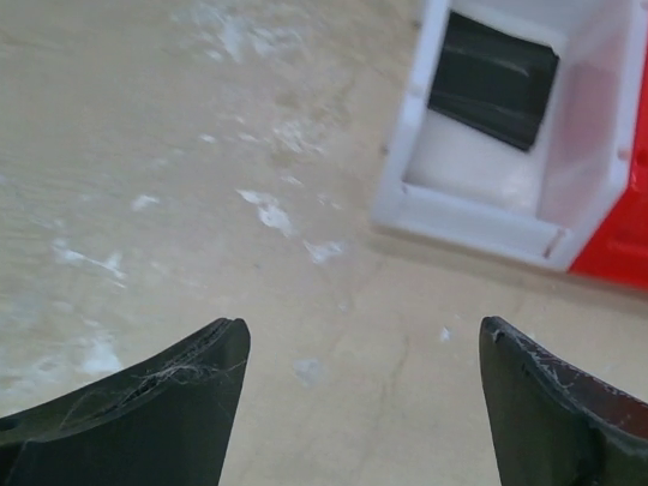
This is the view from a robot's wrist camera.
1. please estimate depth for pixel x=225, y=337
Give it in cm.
roughly 13.1cm
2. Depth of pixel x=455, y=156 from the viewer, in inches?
roughly 12.6in
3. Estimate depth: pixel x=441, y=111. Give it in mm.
roughly 319mm
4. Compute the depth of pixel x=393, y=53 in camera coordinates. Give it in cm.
roughly 33.0cm
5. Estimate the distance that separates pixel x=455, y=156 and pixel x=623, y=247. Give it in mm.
roughly 113mm
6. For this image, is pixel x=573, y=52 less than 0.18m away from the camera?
no
